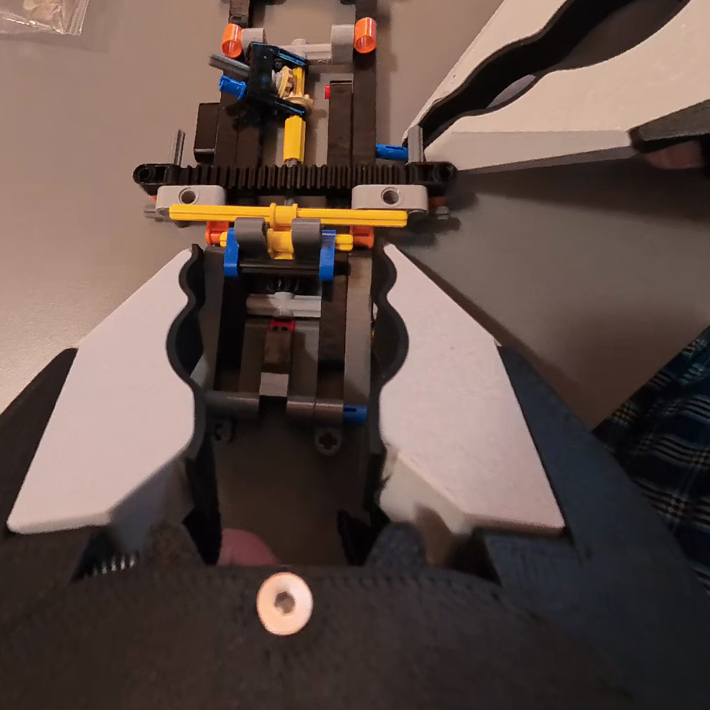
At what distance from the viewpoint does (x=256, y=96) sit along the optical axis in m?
0.137

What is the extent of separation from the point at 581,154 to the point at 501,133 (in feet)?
0.067

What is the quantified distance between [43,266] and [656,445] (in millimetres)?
224

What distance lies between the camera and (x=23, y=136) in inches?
5.71

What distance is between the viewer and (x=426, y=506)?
0.233 ft

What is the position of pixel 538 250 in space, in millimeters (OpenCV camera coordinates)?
(61, -37, 159)

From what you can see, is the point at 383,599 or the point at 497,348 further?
the point at 497,348

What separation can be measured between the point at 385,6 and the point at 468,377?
0.161 m

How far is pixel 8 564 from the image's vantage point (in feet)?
0.179

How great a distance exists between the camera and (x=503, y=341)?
6.11 inches

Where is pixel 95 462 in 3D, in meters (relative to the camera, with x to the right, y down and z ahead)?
(-0.040, 0.016, 0.066)

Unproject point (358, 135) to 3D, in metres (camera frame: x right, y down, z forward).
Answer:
(0.001, -0.076, 0.145)

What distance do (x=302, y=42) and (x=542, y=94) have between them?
8.8 centimetres

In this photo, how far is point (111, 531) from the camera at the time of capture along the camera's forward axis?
6.1cm

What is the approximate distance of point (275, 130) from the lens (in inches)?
6.02

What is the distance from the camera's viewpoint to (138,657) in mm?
47

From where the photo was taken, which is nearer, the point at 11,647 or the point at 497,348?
the point at 11,647

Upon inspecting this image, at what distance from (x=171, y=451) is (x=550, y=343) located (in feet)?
0.419

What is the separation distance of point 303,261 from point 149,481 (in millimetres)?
83

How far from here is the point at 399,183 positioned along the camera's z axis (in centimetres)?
13.7
